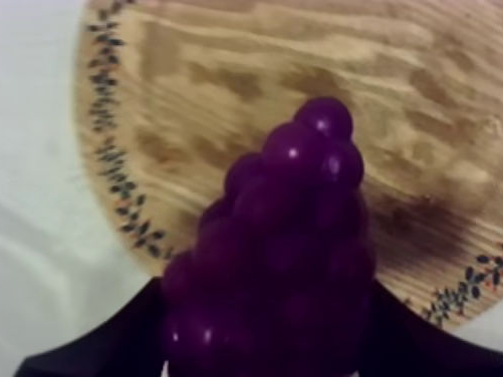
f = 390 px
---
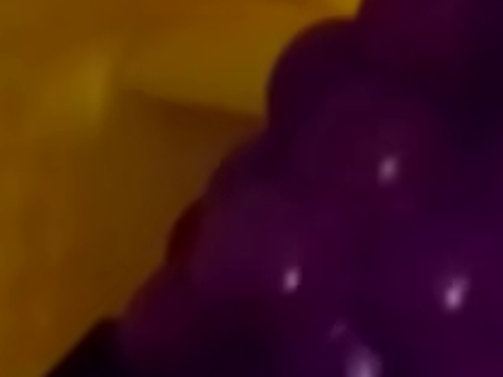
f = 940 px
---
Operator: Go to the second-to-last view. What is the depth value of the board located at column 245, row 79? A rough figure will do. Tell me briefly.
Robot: Roughly 22 cm.
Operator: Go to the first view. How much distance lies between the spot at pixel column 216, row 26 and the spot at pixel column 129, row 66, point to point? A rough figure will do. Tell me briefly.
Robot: My estimate is 6 cm.
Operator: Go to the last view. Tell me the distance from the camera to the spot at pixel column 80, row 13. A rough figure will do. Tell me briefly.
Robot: That's 23 cm.
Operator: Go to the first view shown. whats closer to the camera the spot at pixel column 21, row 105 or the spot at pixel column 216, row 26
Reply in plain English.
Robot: The spot at pixel column 216, row 26, by the look of it.
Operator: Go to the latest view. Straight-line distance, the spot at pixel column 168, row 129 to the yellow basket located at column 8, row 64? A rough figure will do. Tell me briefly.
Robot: My estimate is 6 cm.
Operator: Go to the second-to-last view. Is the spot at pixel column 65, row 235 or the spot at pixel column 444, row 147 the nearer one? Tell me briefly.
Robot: It's the spot at pixel column 444, row 147.
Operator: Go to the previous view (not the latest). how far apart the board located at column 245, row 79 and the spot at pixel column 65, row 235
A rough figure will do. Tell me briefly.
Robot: Best guess: 18 cm.
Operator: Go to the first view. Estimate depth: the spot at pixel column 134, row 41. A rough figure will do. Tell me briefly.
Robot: The depth is 23 cm.
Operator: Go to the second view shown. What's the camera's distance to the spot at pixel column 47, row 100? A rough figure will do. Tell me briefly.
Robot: It's roughly 24 cm from the lens.
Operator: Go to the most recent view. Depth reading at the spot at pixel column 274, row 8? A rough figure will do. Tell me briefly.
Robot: 25 cm or so.
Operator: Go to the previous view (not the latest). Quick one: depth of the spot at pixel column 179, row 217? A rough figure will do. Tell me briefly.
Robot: 24 cm.
